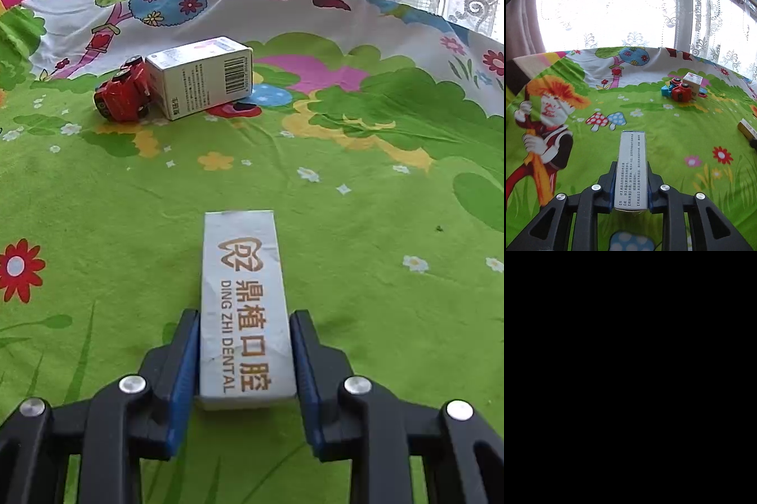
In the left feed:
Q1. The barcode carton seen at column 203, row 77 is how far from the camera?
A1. 21.5 centimeters

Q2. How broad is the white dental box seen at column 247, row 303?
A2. 2.9 centimeters

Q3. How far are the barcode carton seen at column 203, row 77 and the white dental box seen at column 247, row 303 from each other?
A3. 16.7 centimeters

